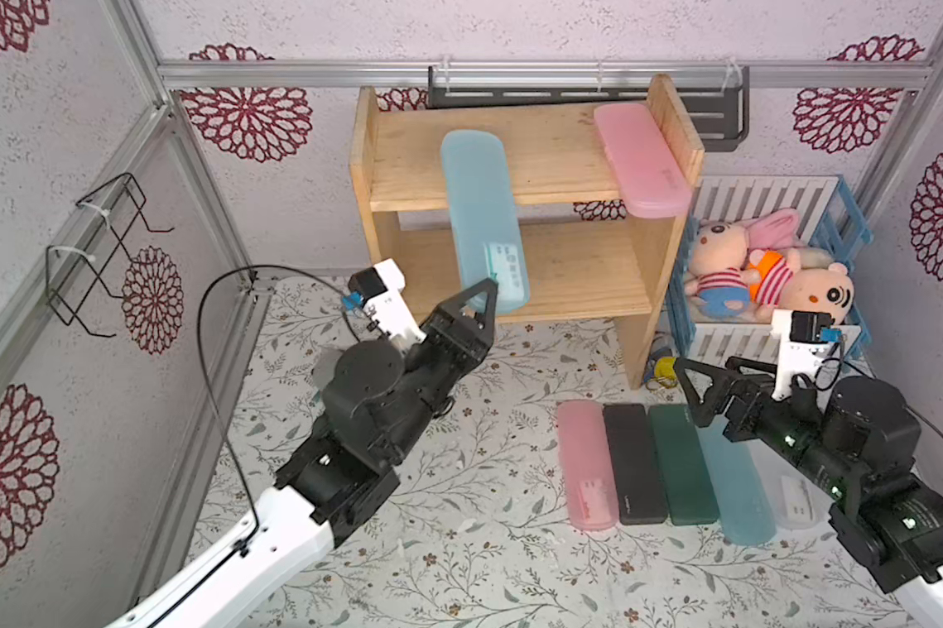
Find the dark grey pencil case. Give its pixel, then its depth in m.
(641, 491), 0.932 m
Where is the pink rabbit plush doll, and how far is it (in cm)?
(721, 251), 107.0 cm
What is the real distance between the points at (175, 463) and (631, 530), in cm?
74.6
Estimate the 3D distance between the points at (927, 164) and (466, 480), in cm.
90.5
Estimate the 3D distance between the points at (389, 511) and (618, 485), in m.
0.348
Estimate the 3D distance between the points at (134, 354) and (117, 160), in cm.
28.4
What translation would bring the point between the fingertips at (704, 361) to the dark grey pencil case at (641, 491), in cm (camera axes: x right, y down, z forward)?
-2.5, 20.8, 22.5
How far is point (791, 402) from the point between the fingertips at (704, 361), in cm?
11.8
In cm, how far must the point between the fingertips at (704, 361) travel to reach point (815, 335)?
13.9
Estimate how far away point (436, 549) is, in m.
0.888
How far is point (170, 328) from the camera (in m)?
1.026
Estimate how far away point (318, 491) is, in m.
0.510
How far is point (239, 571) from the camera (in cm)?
45.9
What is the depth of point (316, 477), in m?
0.520
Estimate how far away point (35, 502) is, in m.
0.732
